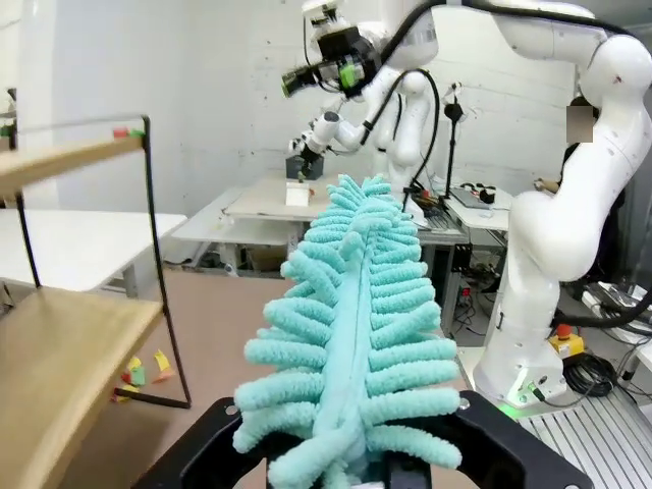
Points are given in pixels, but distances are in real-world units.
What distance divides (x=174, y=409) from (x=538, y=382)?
648 millimetres

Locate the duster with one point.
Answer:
(351, 337)

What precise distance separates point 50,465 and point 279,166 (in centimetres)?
320.6

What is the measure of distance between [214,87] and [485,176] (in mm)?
2651

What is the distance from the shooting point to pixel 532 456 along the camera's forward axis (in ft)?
0.230

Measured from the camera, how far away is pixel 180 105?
9.562 ft

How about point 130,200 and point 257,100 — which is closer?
point 130,200

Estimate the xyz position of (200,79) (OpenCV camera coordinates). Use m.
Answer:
(-1.127, -1.515, 2.925)

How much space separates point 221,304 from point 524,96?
3542 millimetres

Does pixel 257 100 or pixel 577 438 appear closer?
pixel 577 438

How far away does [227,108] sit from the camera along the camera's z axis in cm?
303.5

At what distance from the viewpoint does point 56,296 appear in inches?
14.38

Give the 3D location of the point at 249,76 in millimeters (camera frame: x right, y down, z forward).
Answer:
(-682, -1519, 2955)

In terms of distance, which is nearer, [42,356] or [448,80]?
[42,356]

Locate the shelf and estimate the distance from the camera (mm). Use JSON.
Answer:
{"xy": [61, 345], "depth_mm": 285}

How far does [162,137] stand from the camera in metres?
2.632

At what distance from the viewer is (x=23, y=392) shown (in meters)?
0.219

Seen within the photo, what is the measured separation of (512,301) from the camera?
0.610 m

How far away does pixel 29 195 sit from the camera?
4.667 feet
